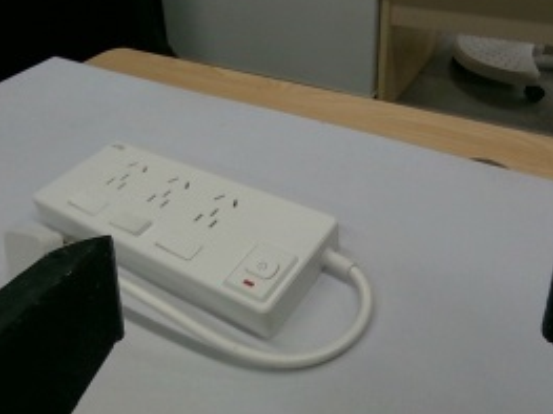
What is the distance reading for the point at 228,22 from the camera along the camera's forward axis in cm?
165.9

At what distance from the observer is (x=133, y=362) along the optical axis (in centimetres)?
25.4

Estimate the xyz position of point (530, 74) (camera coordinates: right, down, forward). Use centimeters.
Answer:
(87.8, -45.7, 155.5)

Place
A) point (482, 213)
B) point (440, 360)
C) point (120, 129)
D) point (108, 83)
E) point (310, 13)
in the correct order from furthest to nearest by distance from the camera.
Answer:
point (310, 13)
point (108, 83)
point (120, 129)
point (482, 213)
point (440, 360)

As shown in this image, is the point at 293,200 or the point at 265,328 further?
the point at 293,200

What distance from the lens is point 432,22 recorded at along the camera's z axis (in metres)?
1.352

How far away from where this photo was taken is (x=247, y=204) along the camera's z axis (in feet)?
1.021

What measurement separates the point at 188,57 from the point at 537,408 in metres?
1.831

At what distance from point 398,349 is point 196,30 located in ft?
5.632

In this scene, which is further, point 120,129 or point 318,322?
point 120,129

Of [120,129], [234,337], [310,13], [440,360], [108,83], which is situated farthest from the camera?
[310,13]

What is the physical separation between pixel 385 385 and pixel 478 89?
1.684m

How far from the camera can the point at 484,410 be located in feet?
0.704

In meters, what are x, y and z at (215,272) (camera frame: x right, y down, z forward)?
(-0.035, 0.038, 0.267)

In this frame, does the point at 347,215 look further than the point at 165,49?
No

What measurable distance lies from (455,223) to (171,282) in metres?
0.195

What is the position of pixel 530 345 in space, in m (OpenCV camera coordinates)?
(0.137, 0.075, 0.238)

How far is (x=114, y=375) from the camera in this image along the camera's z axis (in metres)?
0.249

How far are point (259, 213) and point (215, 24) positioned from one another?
1554mm

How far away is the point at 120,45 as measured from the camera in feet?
4.502

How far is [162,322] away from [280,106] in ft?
0.993

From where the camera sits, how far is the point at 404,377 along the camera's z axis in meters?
0.232

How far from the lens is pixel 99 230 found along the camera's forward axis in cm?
30.6
